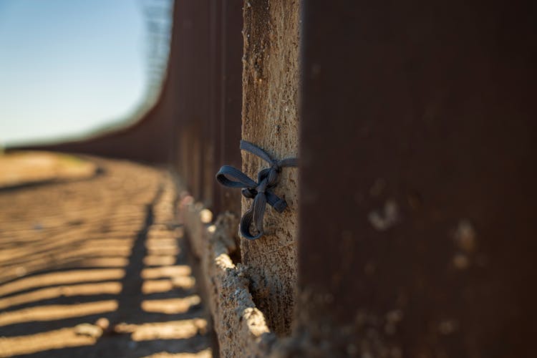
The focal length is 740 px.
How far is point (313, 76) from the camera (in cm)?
44.2
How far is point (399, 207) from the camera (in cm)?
41.4
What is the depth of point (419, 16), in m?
0.405
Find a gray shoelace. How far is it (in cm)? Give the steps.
Position in the image: (256, 188)
Edges: (253, 239), (258, 147)
Apparent size = sqrt((258 - 253)^2 + (239 - 147)^2) = 92 px
Physical size ≈ 7.5 cm
Depth = focal length * physical size / apparent size = 740 * 7.5 / 92 = 60.3 cm
